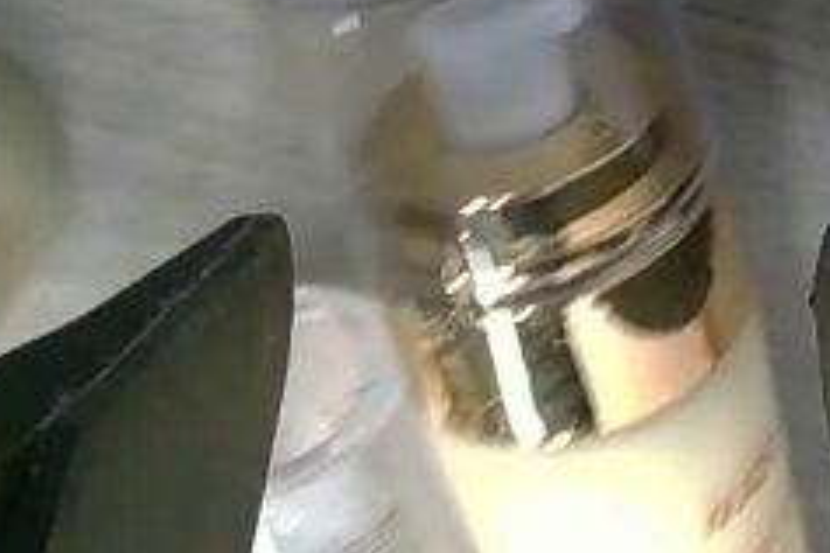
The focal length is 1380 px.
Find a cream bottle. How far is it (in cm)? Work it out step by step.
Position in the image: (604, 540)
Edges: (427, 423), (766, 336)
Size in the image = sqrt((766 - 427)^2 + (423 - 336)^2) = 350 px
Real size: about 3.9 cm
Depth = focal length * real size / size in the image = 1380 * 3.9 / 350 = 15.4 cm
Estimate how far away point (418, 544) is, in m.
0.177
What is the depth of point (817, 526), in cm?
21.1
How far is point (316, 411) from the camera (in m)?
0.171
